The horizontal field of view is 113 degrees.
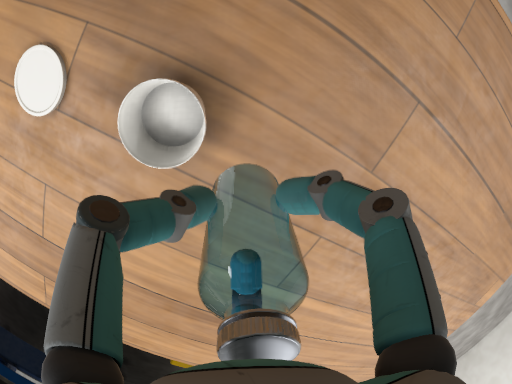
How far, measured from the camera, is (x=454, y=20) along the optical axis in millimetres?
247

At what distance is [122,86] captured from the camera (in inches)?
11.00

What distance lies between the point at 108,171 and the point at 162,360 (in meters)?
2.573

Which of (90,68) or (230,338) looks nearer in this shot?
(230,338)

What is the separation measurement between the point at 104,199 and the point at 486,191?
2.029 ft

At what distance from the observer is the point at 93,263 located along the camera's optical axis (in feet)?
0.221

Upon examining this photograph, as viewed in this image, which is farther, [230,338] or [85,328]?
[230,338]

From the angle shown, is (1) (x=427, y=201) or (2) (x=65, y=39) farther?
(1) (x=427, y=201)

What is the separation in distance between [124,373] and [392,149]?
3.505 meters

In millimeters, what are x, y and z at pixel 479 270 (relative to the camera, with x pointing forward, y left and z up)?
(520, -630, -221)

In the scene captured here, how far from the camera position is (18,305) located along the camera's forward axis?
174.8 cm

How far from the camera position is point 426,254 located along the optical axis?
72 millimetres

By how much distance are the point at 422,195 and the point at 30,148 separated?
0.651 metres

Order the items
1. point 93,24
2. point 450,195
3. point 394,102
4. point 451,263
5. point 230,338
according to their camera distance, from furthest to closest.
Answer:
point 451,263
point 450,195
point 394,102
point 93,24
point 230,338

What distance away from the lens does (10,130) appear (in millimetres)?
281

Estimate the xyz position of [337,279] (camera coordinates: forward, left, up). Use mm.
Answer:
(459, -154, -166)

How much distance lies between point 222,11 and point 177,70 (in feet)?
0.291

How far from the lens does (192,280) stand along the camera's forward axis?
0.436 metres

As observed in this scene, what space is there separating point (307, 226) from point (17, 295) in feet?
9.601

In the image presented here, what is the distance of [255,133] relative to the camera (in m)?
0.322

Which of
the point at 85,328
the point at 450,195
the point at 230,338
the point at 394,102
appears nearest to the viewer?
the point at 85,328

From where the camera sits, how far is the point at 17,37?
0.217 metres

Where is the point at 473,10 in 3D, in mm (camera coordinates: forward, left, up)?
(234, -342, 285)
